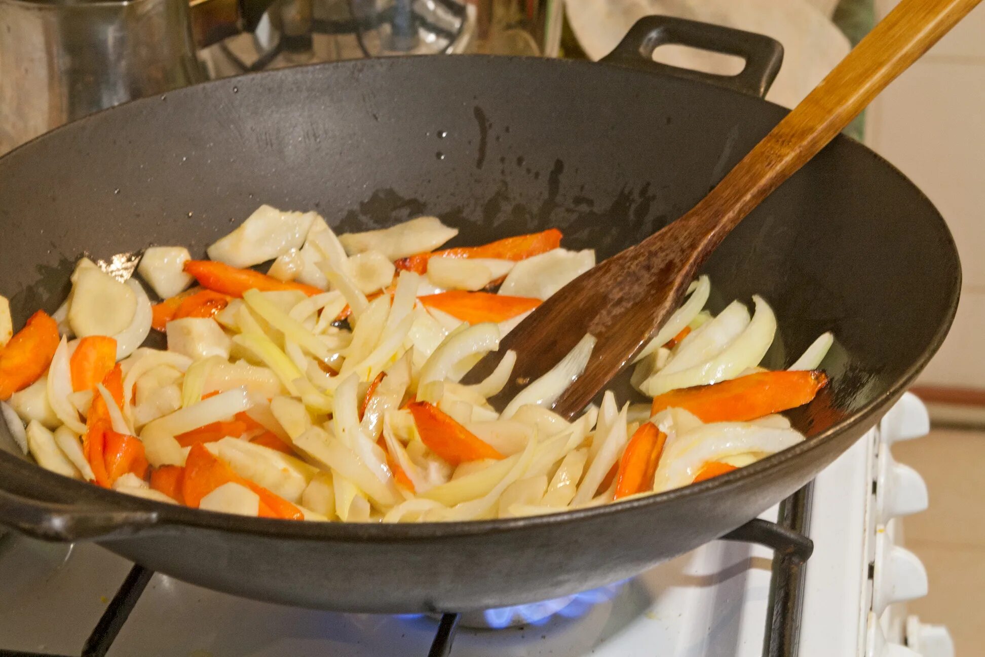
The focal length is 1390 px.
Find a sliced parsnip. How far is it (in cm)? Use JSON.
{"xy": [401, 239], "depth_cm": 60.5}
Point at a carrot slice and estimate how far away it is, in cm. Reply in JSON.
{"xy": [746, 396], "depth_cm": 51.1}
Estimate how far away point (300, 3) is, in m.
0.628
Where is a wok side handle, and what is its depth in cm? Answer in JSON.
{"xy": [703, 39], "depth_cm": 57.7}
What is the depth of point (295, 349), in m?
0.548
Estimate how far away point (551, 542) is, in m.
0.376
